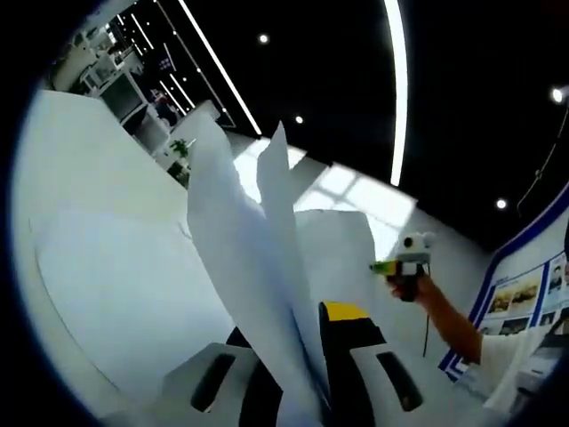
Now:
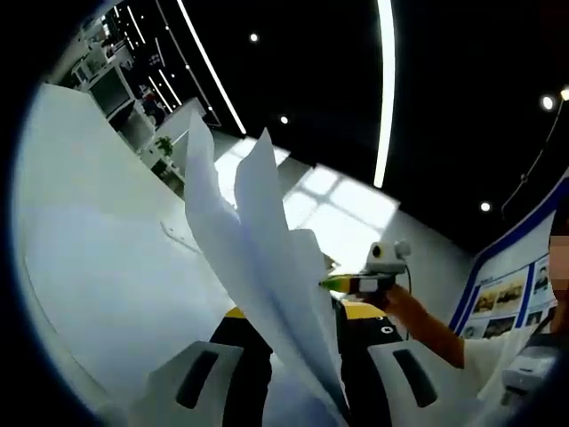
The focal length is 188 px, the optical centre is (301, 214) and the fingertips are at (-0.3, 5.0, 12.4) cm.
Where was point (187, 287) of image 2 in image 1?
[203, 289]
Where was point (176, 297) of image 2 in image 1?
[193, 299]
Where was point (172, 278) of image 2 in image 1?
[188, 280]
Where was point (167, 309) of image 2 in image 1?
[184, 311]
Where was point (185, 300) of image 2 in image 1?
[201, 302]
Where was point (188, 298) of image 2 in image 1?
[204, 300]
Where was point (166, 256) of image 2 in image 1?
[182, 258]
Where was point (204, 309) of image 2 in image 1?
[220, 310]
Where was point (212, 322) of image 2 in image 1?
[229, 323]
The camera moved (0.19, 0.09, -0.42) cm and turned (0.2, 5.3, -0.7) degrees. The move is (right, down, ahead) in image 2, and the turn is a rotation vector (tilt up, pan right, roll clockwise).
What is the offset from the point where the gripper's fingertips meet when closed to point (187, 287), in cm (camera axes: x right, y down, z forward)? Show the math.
Match in image 1: (203, 289)
Lens distortion: too large to triangulate
Estimated depth ≈ 20.5 cm
Right of the camera ≈ -15.5 cm
Down from the camera ≈ 9.9 cm
Offset = (right, down, depth) - fingertips = (-15.5, 9.9, 20.5) - (-0.3, 5.0, 12.4) = (-15.2, 4.9, 8.1) cm
Would closing now pinch that exact spot? no
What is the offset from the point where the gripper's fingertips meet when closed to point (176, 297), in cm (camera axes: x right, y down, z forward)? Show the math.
Match in image 1: (193, 299)
Lens distortion: too large to triangulate
Estimated depth ≈ 16.3 cm
Right of the camera ≈ -14.3 cm
Down from the camera ≈ 9.5 cm
Offset = (right, down, depth) - fingertips = (-14.3, 9.5, 16.3) - (-0.3, 5.0, 12.4) = (-14.0, 4.5, 3.9) cm
Would closing now pinch that exact spot? no
